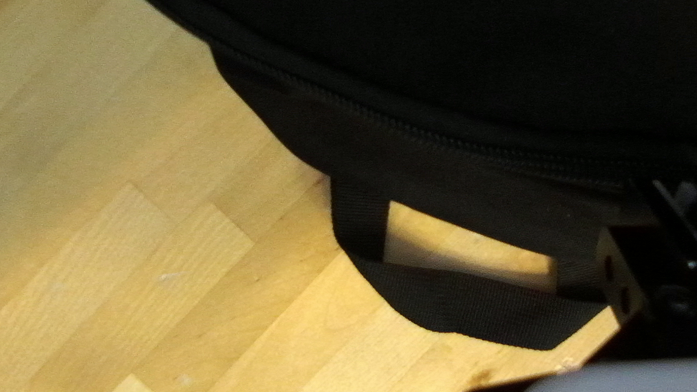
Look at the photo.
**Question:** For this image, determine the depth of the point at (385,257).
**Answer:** About 267 millimeters

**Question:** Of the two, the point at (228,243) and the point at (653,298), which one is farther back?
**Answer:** The point at (228,243)

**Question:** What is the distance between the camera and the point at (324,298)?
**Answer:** About 269 millimeters

